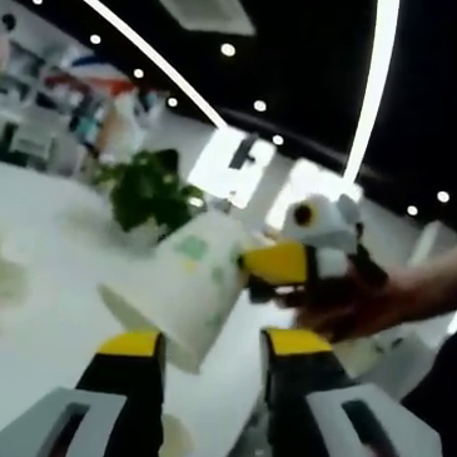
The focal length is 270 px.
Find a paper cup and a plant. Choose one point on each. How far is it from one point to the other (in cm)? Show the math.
Paper cup: pixel (180, 291), depth ≈ 13.4 cm
Plant: pixel (149, 190), depth ≈ 76.1 cm
Gap in the image plane ≈ 19.1 cm
Depth gap = 76.1 - 13.4 = 62.7 cm
Distance = sqrt(gap in the image plane^2 + depth gap^2) = sqrt(19.1^2 + 62.7^2) = 65.5 cm
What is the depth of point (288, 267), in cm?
16.4
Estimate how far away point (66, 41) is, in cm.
366.9
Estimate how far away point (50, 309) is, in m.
0.377
